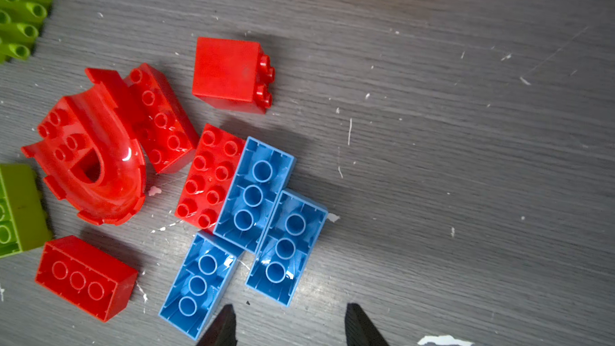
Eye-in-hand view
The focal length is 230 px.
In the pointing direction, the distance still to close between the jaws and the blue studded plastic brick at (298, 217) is 2.1 inches.
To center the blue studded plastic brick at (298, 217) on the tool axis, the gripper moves 0.0 inches right and 0.4 inches up.
